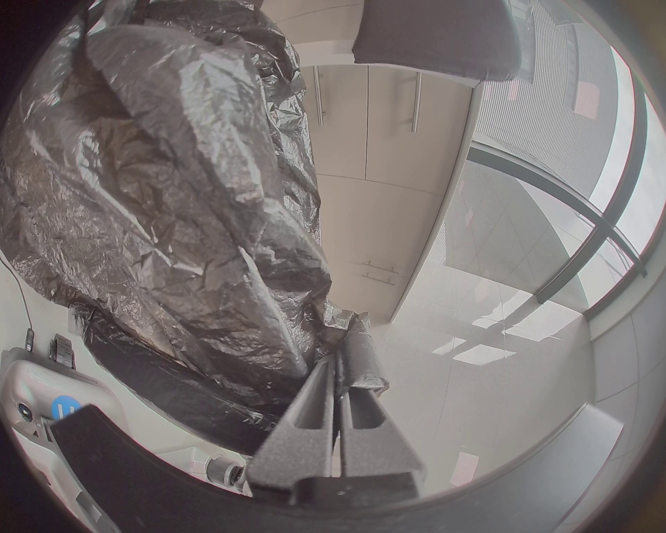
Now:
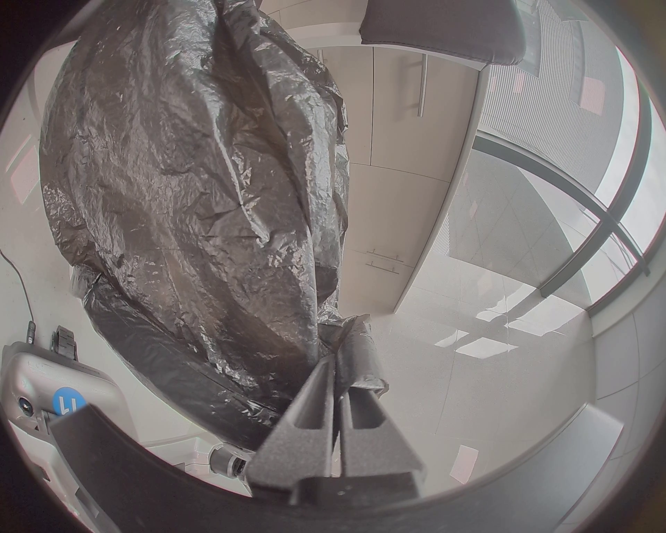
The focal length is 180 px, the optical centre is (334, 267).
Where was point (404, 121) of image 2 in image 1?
[399, 136]
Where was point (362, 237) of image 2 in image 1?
[358, 249]
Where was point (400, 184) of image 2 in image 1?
[395, 198]
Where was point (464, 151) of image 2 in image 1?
[459, 163]
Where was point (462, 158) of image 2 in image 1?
[456, 169]
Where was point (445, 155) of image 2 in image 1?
[439, 169]
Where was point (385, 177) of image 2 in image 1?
[380, 191]
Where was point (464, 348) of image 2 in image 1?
[461, 356]
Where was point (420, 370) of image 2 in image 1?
[418, 379]
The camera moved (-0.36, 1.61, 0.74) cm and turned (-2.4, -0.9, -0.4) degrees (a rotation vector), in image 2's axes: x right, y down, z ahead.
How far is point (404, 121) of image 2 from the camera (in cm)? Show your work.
Match in image 1: (399, 136)
Lens distortion: too large to triangulate
Estimated depth ≈ 32.4 cm
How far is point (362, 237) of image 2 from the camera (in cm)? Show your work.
Match in image 1: (358, 249)
Lens distortion: small
Without the rotation = (358, 249) rotated by (2.4, 0.9, 0.4) degrees = (361, 241)
Shift in y = 241 - 237 = 4 px, too small to triangulate
Estimated depth ≈ 68.5 cm
